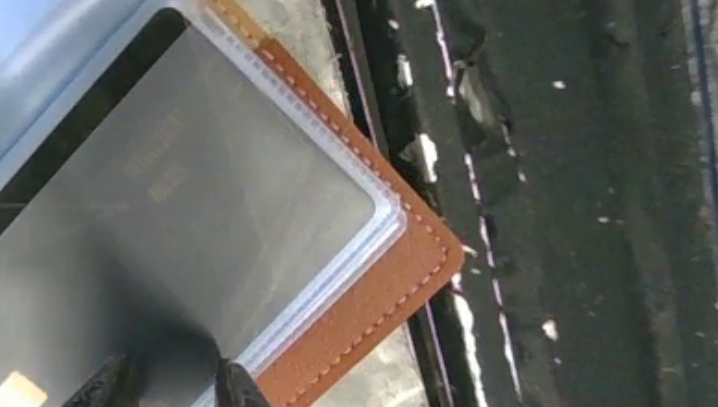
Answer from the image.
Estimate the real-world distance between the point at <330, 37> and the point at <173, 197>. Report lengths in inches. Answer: 1.8
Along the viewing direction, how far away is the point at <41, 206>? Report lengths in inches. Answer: 5.3
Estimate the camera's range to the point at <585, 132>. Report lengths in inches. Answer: 7.1
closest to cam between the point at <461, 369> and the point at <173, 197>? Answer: point at <173, 197>
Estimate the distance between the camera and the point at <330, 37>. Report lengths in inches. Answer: 6.3
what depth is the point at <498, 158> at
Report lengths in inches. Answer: 6.9
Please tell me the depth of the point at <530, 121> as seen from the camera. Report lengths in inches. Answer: 6.9
